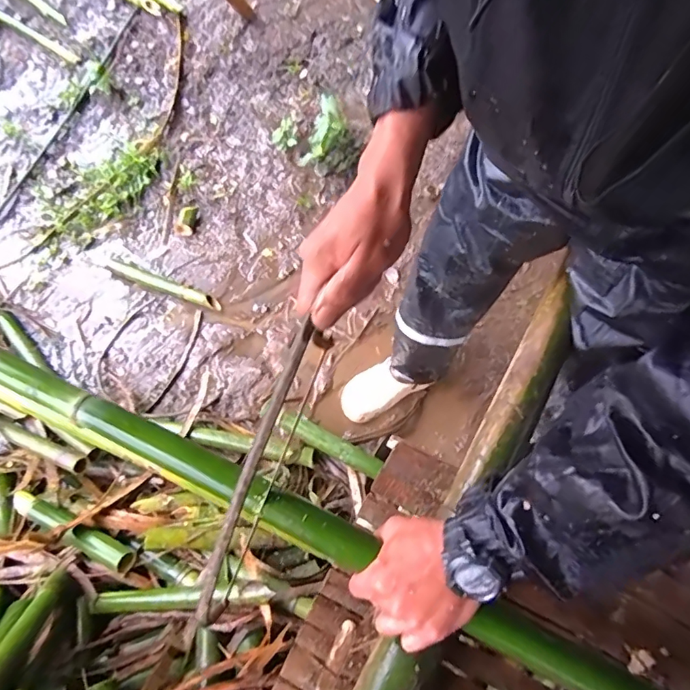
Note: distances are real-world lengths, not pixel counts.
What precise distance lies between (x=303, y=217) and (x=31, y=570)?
3.624 feet

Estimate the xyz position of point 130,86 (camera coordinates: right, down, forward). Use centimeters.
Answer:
(-74.8, -90.0, 171.5)

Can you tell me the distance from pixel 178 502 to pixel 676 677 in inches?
33.87

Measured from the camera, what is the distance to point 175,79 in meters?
1.714

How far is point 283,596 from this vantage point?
909mm

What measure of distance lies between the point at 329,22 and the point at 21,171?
1.170 metres

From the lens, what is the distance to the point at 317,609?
53.8cm

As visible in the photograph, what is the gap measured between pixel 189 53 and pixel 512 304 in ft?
4.658

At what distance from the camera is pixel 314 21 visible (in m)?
1.781

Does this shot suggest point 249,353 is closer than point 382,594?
No

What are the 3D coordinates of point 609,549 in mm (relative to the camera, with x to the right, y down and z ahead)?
(170, 132, 316)

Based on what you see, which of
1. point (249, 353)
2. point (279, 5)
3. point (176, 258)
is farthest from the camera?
point (279, 5)

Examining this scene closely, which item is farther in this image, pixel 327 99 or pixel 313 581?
pixel 327 99

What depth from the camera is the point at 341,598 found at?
0.543 m

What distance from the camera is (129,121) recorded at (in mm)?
1664

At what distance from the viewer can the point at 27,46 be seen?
180.2 cm

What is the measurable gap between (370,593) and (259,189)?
134.0 cm

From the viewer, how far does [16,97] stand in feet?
5.621

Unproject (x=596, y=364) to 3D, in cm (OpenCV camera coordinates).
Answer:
(35.4, 2.7, 69.3)

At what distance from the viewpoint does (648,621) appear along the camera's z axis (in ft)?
1.813

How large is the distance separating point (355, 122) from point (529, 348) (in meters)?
1.192

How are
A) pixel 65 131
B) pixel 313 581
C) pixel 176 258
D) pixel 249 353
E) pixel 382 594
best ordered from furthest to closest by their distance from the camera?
pixel 65 131 → pixel 176 258 → pixel 249 353 → pixel 313 581 → pixel 382 594

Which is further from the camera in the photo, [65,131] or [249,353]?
[65,131]
